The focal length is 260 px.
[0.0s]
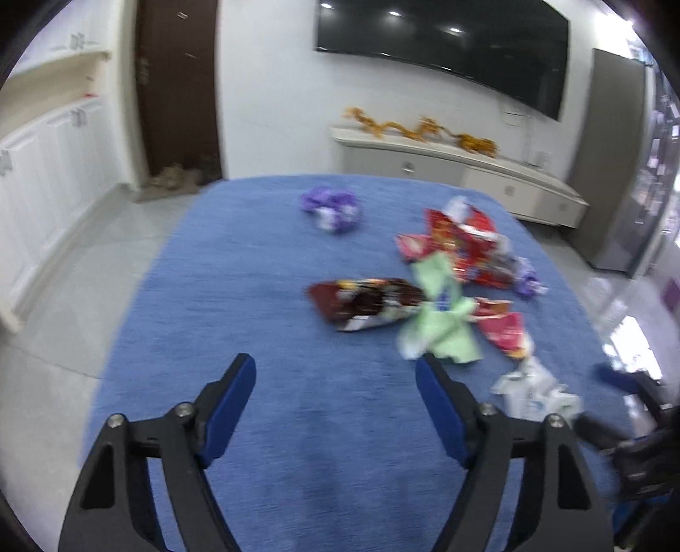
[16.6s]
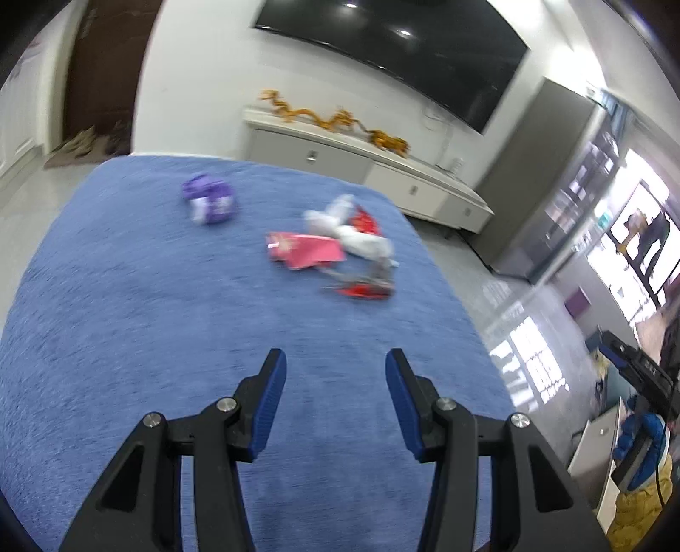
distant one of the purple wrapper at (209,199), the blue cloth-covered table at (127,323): The purple wrapper
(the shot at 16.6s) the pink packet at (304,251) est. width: 0.04m
